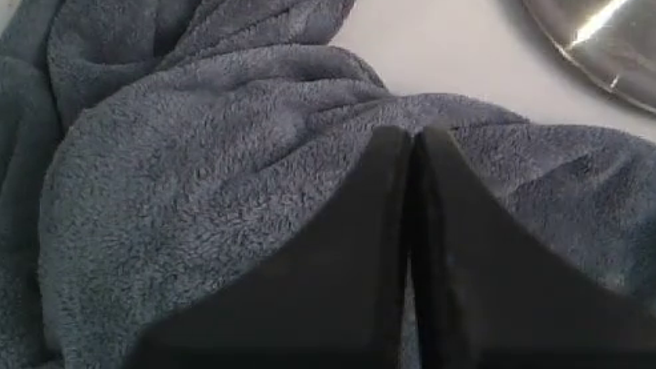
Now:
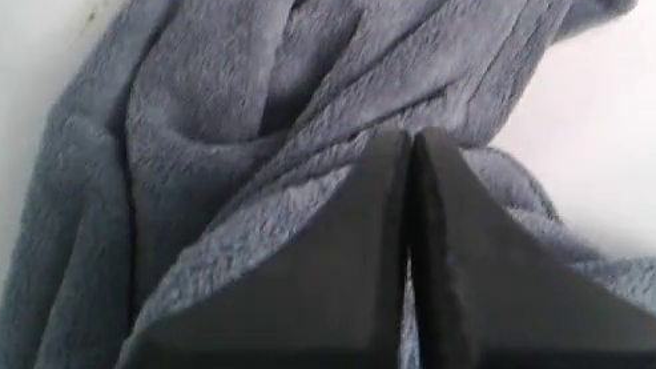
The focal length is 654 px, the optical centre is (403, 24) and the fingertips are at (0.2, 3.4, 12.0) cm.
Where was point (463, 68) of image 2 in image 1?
out of view
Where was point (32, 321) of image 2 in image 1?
out of view
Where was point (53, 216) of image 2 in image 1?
out of view
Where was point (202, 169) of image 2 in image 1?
[107, 80]
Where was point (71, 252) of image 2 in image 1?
[14, 145]
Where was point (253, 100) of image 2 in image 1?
[143, 32]
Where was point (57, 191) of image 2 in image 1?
[0, 107]
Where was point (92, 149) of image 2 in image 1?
[23, 79]
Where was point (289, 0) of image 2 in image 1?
out of view
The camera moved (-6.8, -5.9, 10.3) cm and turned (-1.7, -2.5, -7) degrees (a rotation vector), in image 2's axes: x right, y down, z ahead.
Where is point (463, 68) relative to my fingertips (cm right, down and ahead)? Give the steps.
Same point in image 1: out of view, so can't triangulate
Depth by eye ≈ 30.4 cm
Right of the camera = (x - centre x) · depth / focal length = (463 - 403) · 30.4 / 654 = 2.8 cm
Down from the camera = (y - centre y) · depth / focal length = (68 - 24) · 30.4 / 654 = 2.0 cm
From the fingertips = (right, down, depth) - fingertips = (2.8, 2.0, 30.4) - (0.2, 3.4, 12.0) = (2.6, -1.4, 18.4) cm
Would the fingertips close on that exact spot? no
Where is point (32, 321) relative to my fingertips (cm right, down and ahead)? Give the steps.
Same point in image 1: out of view, so can't triangulate
Depth by eye ≈ 25.3 cm
Right of the camera ≈ -14.2 cm
Down from the camera ≈ 11.4 cm
From the fingertips = (right, down, depth) - fingertips = (-14.2, 11.4, 25.3) - (0.2, 3.4, 12.0) = (-14.4, 8.0, 13.3) cm
Would the fingertips close on that exact spot? no
